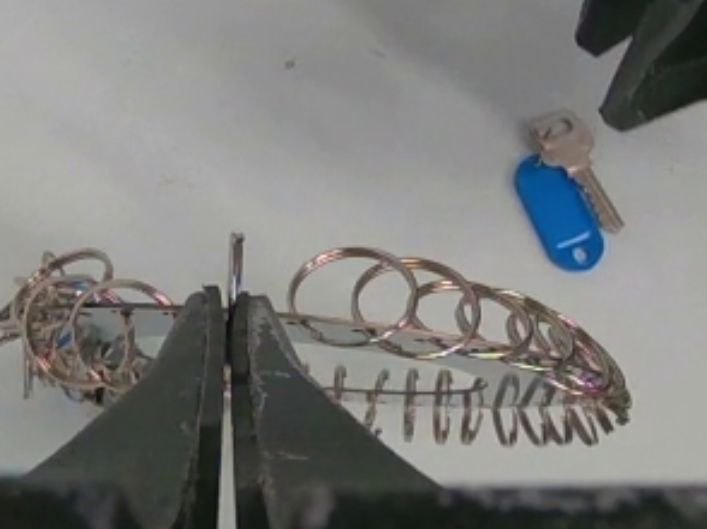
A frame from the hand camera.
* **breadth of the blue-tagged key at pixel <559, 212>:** 2.3 cm
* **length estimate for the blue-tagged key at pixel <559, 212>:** 4.7 cm
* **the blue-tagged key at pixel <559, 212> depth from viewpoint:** 36.2 cm
